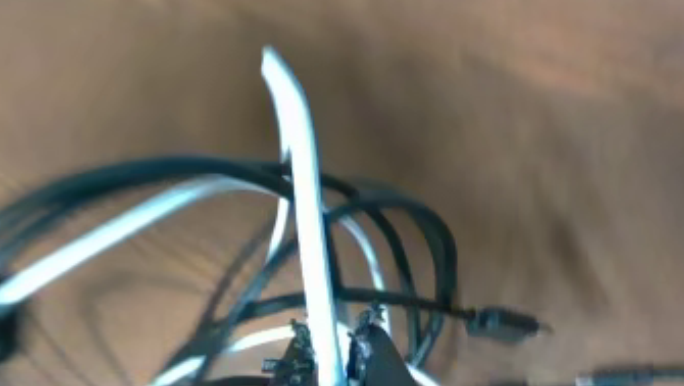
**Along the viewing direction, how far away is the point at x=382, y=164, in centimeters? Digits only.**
39

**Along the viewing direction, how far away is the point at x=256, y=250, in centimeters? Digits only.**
40

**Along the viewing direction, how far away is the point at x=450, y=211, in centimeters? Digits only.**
37

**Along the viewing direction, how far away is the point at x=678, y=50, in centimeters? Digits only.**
36

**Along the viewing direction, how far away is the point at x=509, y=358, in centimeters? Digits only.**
33

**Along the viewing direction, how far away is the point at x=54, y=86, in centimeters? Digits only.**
51

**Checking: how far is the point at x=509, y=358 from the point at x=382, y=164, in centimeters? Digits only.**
13

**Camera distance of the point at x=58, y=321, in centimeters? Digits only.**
42

